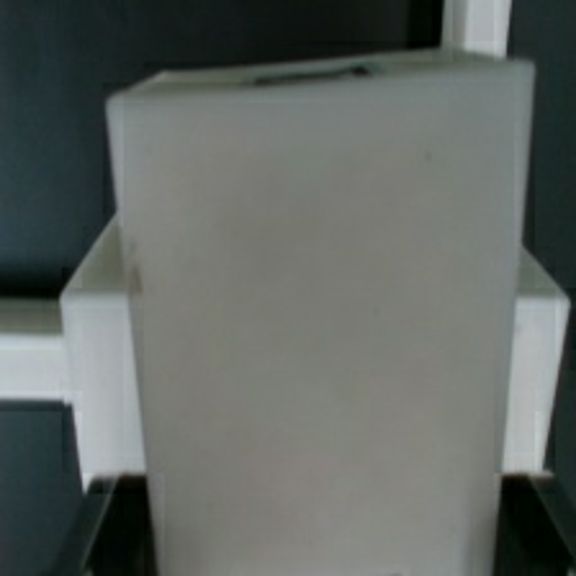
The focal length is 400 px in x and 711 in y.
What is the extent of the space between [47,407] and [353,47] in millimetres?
211

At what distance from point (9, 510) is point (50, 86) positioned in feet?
0.498

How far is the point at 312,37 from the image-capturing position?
213 mm

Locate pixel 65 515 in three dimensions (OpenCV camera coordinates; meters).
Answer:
(-0.141, 0.082, 0.254)

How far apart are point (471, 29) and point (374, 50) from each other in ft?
0.156

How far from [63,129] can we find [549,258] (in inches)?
10.84

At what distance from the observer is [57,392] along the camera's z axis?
206 mm

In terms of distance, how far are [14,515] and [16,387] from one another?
0.082 m

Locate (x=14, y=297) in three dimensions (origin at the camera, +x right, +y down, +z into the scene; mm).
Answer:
(-157, 4, 231)

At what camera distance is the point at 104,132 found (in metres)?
0.220

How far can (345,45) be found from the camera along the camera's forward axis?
21.4 centimetres

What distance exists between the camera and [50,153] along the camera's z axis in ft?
0.724

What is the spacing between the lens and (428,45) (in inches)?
8.47

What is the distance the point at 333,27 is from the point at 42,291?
0.182 metres

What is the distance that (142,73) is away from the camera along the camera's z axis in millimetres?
214

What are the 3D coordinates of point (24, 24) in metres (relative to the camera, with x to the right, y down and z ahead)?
(-0.138, -0.075, 0.210)

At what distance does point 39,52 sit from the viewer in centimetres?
21.2

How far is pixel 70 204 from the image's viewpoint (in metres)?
0.225
